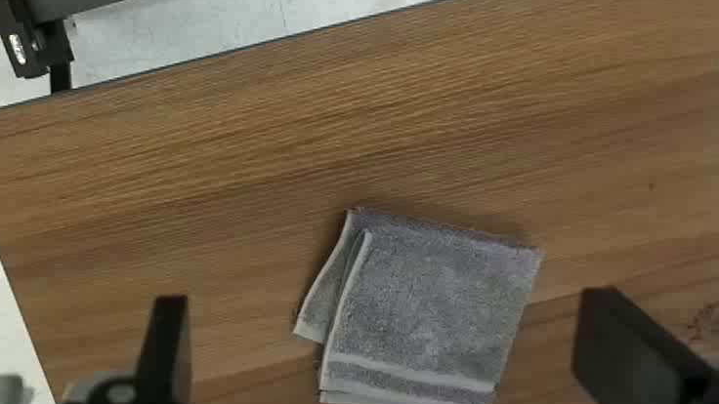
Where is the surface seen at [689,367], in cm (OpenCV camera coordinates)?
(5.8, 2.9, 13.3)

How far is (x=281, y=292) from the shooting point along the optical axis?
640 millimetres

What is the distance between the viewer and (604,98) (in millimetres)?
642

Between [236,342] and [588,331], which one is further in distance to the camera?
[236,342]

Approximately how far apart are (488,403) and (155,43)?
850mm

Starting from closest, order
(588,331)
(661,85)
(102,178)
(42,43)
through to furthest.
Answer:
(588,331) → (42,43) → (102,178) → (661,85)

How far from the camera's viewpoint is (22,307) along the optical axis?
1.952ft

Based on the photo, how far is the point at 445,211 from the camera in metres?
0.65

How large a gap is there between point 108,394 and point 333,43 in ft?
1.64

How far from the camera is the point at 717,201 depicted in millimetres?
698

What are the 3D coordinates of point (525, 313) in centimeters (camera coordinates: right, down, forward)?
(15.4, 10.6, 69.6)

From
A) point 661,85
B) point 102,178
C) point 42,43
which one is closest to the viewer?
point 42,43

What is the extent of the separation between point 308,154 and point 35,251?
0.813ft

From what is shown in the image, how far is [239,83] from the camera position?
22.72 inches

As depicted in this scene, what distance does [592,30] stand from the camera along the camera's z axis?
621 mm

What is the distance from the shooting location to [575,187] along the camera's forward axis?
2.182 feet

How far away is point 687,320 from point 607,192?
16.9cm

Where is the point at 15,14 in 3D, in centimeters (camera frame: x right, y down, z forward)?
(-22.6, -12.4, 45.5)

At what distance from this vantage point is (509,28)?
60.8 cm

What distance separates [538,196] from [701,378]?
540mm

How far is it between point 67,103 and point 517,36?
1.203 ft

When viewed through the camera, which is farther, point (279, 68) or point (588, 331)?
point (279, 68)

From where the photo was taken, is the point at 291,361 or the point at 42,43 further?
the point at 291,361
